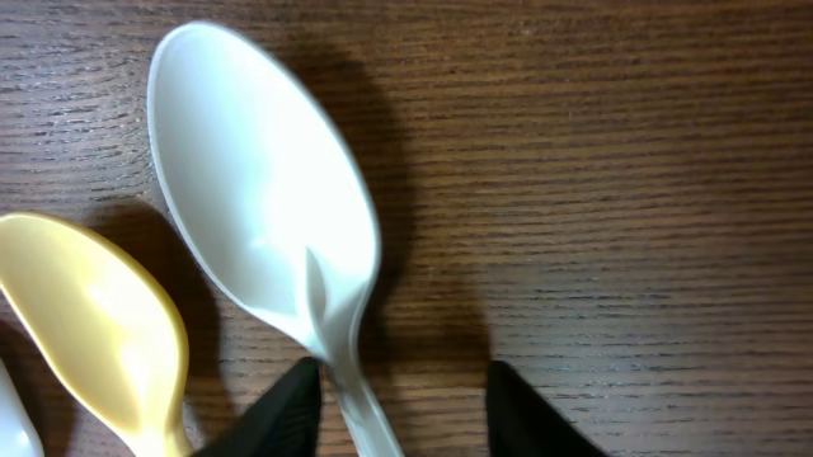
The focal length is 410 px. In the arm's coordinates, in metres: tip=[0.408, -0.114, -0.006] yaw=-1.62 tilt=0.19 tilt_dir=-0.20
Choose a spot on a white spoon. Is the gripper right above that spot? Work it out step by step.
White spoon: pixel (261, 179)
Where the gripper would land: (401, 366)
Error right in the image ≈ -0.028 m
Error up in the image ≈ 0.046 m
Image right, in the arm's axes = (cos(yaw), sin(yaw)) = (cos(-1.62), sin(-1.62)) = (-0.049, -0.999)
Image up, in the arm's axes = (-sin(yaw), cos(yaw)) = (0.999, -0.049)
Move = error right × image right + error up × image up = -0.028 × (-0.049, -0.999) + 0.046 × (0.999, -0.049) = (0.047, 0.026) m
Goal = tip + move = (0.408, -0.114) + (0.047, 0.026) = (0.455, -0.088) m
Length of the move = √(0.047² + 0.026²) = 0.054 m
Lined up (within 0.02 m)? 0.054 ≥ 0.02, so no
